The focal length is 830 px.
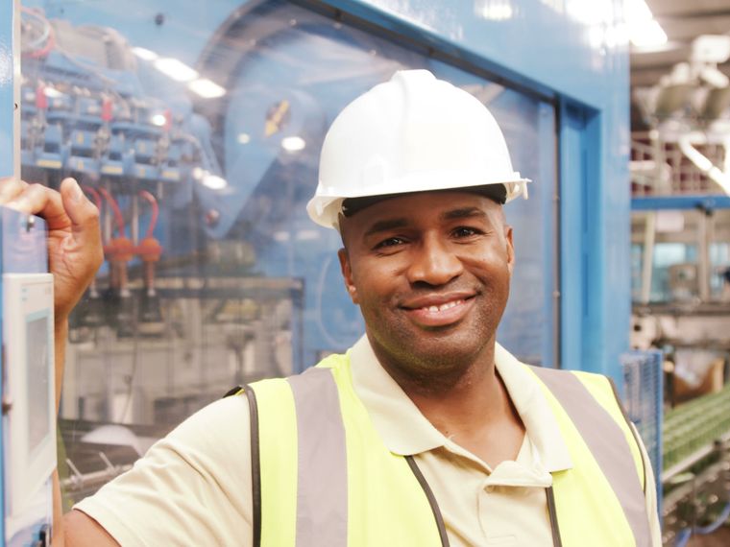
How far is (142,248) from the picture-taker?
84.0 inches

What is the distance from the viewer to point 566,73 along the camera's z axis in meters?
2.90

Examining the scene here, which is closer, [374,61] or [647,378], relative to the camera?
[374,61]

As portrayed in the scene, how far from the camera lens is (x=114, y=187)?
205cm

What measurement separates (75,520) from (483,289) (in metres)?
0.67

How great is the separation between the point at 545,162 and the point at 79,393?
1.80m

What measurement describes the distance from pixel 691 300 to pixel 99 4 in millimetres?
6615

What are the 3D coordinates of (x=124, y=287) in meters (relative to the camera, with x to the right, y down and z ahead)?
(-0.62, 0.04, 2.11)

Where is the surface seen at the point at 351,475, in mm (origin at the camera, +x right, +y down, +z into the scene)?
(-20, 290, 1192)

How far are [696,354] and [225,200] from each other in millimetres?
5825

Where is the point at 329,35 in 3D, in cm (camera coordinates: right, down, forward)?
(-9, -62, 217)

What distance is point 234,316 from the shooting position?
235cm

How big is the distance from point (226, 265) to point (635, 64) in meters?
12.2

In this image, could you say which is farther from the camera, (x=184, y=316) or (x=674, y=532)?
(x=674, y=532)

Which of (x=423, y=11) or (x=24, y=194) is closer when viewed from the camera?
(x=24, y=194)

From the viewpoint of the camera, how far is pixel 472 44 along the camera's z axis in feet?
7.62

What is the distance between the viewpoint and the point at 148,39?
1.94m

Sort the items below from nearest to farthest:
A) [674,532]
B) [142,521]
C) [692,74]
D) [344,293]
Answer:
1. [142,521]
2. [344,293]
3. [674,532]
4. [692,74]

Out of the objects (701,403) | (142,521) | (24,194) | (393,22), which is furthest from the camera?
(701,403)

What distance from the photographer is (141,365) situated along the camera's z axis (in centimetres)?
218

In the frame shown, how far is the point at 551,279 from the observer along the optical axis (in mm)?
3103

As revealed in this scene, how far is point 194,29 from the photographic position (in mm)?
2036

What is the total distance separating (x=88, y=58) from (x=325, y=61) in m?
0.69
